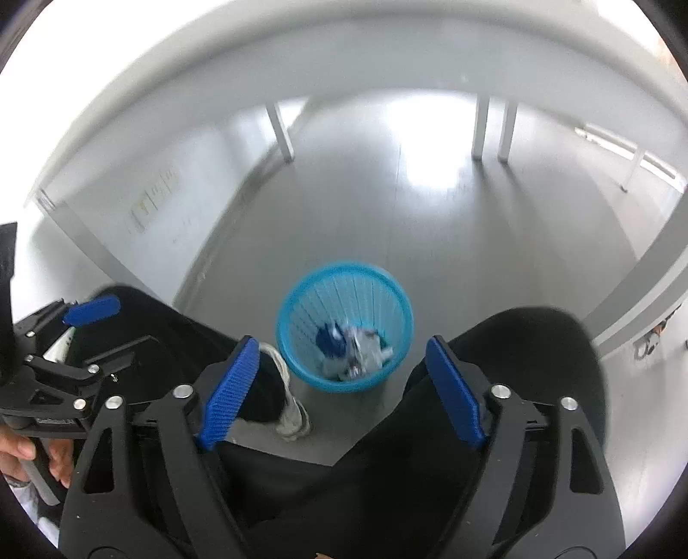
Is it the surface at (396,112) or the surface at (535,256) that's closer to the camera?
Answer: The surface at (535,256)
please estimate depth for the surface at (133,145)
Measure in millimetres.
Answer: 555 millimetres
Depth check: which is nearer the camera, the surface at (160,173) or the surface at (330,182)?
Answer: The surface at (160,173)
Please estimate how far the surface at (563,266) lies from the surface at (498,308). Measure in millimetres.
Answer: 358 millimetres
How far is the surface at (396,112) located from the surface at (535,256) in millimetres?
Answer: 1379 millimetres
